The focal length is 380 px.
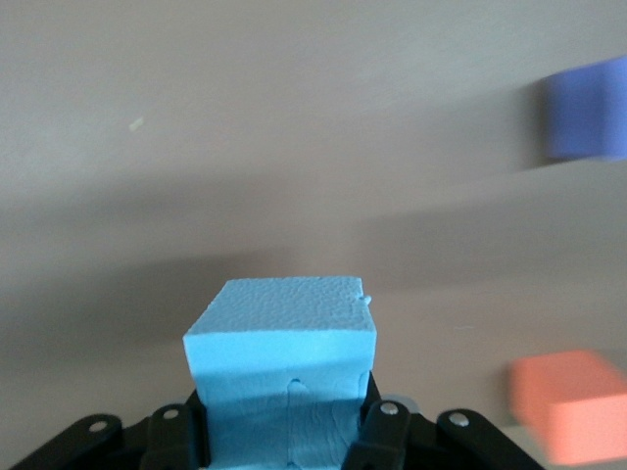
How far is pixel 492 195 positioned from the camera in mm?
296

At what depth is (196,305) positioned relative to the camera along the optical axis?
314 millimetres

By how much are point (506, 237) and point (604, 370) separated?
0.147 meters

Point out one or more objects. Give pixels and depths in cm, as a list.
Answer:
- blue block [282,367]: 11.4 cm

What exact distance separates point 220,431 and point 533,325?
0.306 meters

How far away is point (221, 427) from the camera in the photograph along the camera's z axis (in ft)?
0.398

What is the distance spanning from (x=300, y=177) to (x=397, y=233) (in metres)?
0.089

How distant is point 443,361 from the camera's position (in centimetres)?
33.8

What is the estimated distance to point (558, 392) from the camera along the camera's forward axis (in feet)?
1.003

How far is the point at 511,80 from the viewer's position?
0.272 m

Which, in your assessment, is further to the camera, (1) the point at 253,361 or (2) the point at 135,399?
(2) the point at 135,399

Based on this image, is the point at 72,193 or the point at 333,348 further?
the point at 72,193

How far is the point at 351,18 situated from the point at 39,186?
0.258m

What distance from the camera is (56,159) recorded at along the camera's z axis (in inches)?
10.86

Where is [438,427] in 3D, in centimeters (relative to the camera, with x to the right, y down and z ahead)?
(3.5, 5.4, 10.7)

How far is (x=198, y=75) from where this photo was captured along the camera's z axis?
10.38 inches

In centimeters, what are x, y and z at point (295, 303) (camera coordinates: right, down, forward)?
(-0.7, 2.3, 13.0)

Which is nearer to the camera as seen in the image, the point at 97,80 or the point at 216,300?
the point at 216,300
